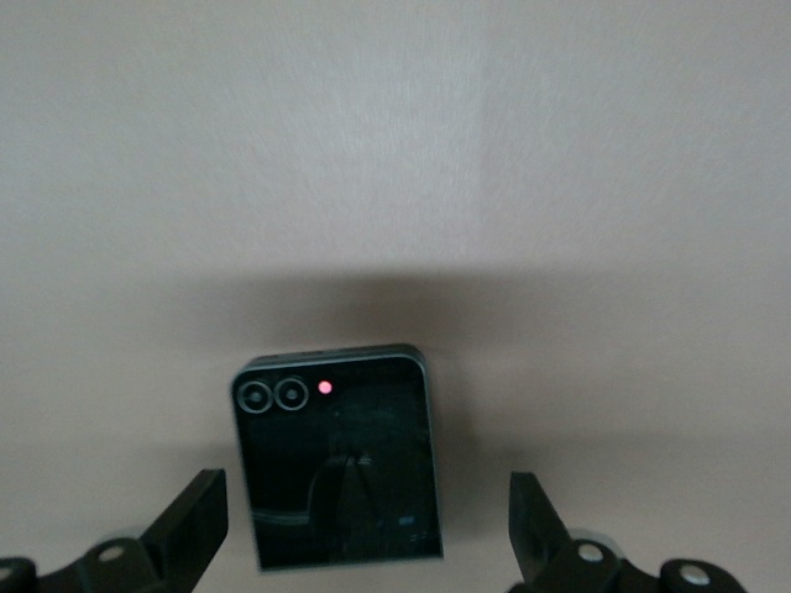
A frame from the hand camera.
(1) How wide is the glossy squarish black phone seen at 336,458 where the fingers would close on it? Say it as you would aloud.
Solution: Seven centimetres.
(2) What depth does the camera see the glossy squarish black phone seen at 336,458 at? Say it as you would aloud.
Solution: Seventeen centimetres.
